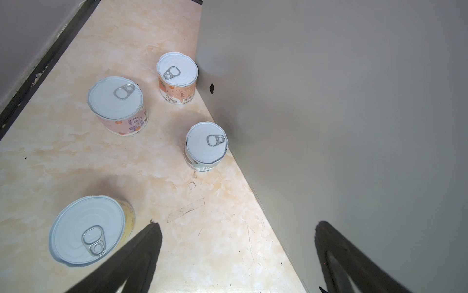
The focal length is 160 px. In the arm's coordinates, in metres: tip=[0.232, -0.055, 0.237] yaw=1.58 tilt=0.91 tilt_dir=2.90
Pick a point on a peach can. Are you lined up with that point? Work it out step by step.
Peach can: pixel (178, 69)
Going straight down, the gripper lands at: (196, 220)
Offset right in the image ~ -0.062 m
Offset up in the image ~ 0.249 m
Image right, in the arm's axes = (cos(yaw), sin(yaw)) = (cos(1.58), sin(1.58)) = (-0.009, 1.000)
Image up, in the arm's axes = (-sin(yaw), cos(yaw)) = (-1.000, -0.009)
Move = offset right * image right + offset up * image up = -0.062 * (-0.009, 1.000) + 0.249 * (-1.000, -0.009) = (-0.248, -0.064) m
Target = tip + move = (0.232, -0.055) + (-0.248, -0.064) = (-0.016, -0.119) m
Distance to move = sqrt((-0.248)**2 + (-0.064)**2) = 0.256 m
Lined up (within 0.02 m)? 0.256 >= 0.02, so no
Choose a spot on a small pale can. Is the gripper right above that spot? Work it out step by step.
Small pale can: pixel (116, 104)
Going straight down, the gripper lands at: (196, 220)
Offset right in the image ~ -0.143 m
Offset up in the image ~ 0.159 m
Image right, in the arm's axes = (cos(yaw), sin(yaw)) = (cos(1.58), sin(1.58)) = (-0.009, 1.000)
Image up, in the arm's axes = (-sin(yaw), cos(yaw)) = (-1.000, -0.009)
Move = offset right * image right + offset up * image up = -0.143 * (-0.009, 1.000) + 0.159 * (-1.000, -0.009) = (-0.158, -0.144) m
Target = tip + move = (0.232, -0.055) + (-0.158, -0.144) = (0.074, -0.199) m
Distance to move = sqrt((-0.158)**2 + (-0.144)**2) = 0.214 m
Lined up (within 0.02 m)? 0.214 >= 0.02, so no
